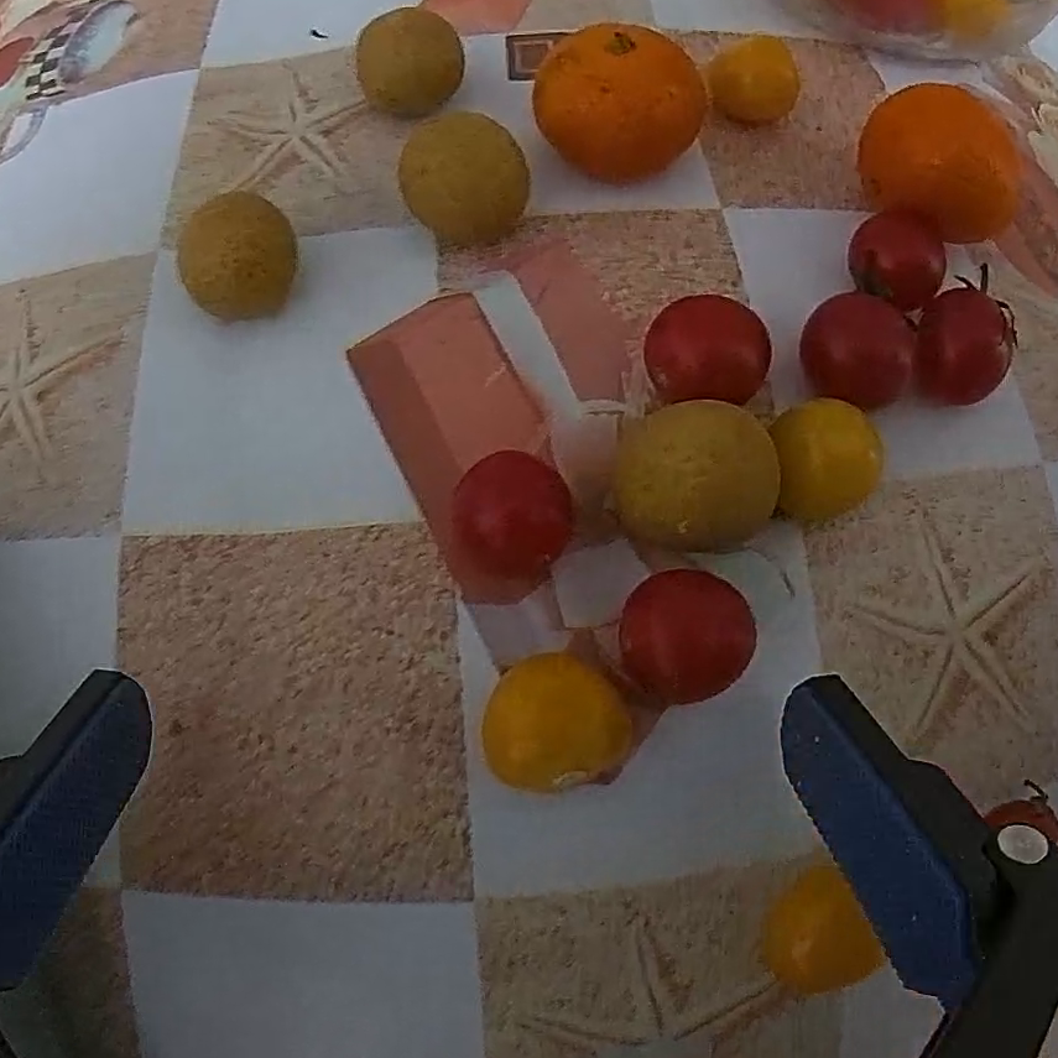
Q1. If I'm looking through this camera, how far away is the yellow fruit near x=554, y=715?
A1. Its depth is about 105 mm.

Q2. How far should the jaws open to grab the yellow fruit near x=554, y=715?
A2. Around 22 mm, I'd say.

